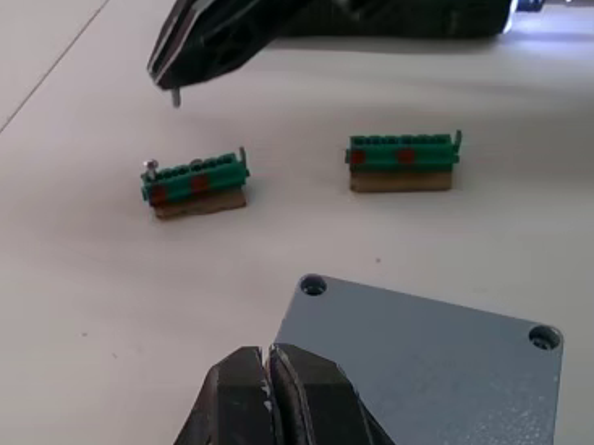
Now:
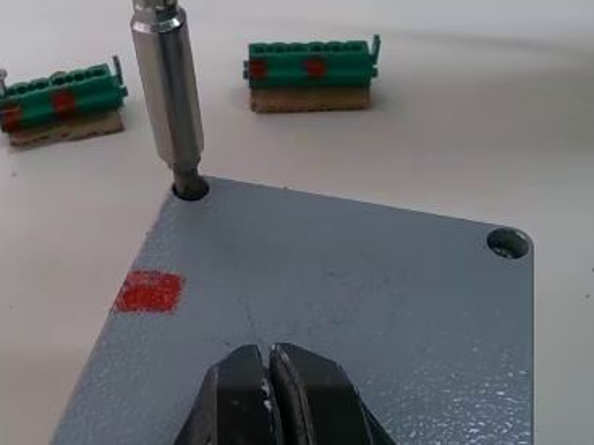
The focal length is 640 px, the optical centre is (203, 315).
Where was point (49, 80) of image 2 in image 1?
[189, 166]
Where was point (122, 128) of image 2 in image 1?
[245, 204]
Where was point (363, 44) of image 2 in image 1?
[447, 137]
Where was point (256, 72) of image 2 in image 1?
[355, 159]
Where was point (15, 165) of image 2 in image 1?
[160, 235]
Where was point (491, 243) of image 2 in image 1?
[532, 335]
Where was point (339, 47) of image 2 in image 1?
[426, 140]
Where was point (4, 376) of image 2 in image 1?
[159, 405]
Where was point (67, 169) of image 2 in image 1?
[201, 238]
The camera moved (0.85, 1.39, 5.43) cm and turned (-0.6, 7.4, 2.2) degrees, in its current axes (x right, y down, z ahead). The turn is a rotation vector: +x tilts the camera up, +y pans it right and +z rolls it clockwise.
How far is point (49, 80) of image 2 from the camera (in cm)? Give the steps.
Same point in image 1: (189, 166)
Lens distortion: small
Without the rotation = (189, 166) rotated by (0.6, -7.4, -2.2) degrees = (100, 159)
Disparity in y = 159 - 80 = 79 px
Pixels from centre = 159 - 315 = -156 px
Depth = (focal length · move down - pixels from centre · move ahead) / disparity = (640 · 1.39 - (-156) · 5.43) / 79 = (889.6 - (-847.08)) / 79 = 1736.68 / 79 = 22.0 cm
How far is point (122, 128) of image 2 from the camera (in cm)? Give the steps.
Same point in image 1: (245, 204)
Lens distortion: small
Without the rotation = (245, 204) rotated by (0.6, -7.4, -2.2) degrees = (158, 197)
Disparity in y = 197 - 128 = 69 px
Pixels from centre = 197 - 315 = -118 px
Depth = (focal length · move down - pixels from centre · move ahead) / disparity = (640 · 1.39 - (-118) · 5.43) / 69 = (889.6 - (-640.74)) / 69 = 1530.34 / 69 = 22.2 cm
